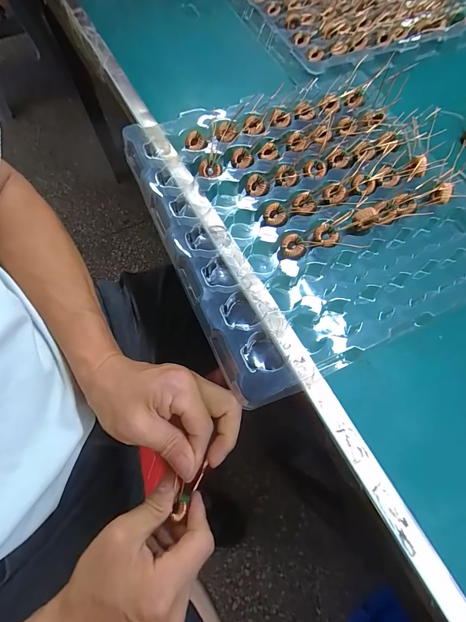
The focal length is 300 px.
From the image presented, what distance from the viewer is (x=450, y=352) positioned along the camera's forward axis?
10.10 inches

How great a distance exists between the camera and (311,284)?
10.54 inches

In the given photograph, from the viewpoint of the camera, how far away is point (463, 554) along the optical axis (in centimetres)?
19.9

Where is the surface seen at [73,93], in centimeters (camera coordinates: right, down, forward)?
(-64.6, -88.3, 122.6)

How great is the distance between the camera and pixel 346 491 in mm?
803

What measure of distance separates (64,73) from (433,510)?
5.431ft

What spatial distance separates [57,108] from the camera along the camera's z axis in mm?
1274

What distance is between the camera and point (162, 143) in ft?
1.06

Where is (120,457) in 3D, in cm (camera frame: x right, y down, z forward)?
(-12.5, 16.2, 33.5)

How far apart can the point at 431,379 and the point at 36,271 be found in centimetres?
36.1

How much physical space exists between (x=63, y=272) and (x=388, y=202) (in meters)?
0.32

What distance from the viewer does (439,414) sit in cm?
24.2

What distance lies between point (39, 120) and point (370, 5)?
1.39 meters

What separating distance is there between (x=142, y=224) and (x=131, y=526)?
3.569ft

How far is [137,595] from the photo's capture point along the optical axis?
0.20 meters

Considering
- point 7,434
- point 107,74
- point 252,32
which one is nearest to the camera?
point 7,434

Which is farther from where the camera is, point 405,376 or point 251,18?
point 251,18

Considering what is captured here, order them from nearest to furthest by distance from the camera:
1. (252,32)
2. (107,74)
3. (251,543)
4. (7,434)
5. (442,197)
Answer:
(7,434) < (442,197) < (107,74) < (252,32) < (251,543)

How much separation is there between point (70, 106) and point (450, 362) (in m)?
1.59

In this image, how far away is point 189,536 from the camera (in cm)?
22.5

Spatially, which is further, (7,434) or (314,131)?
(314,131)

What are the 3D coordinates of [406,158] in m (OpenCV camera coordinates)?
(0.177, -0.156, 0.308)
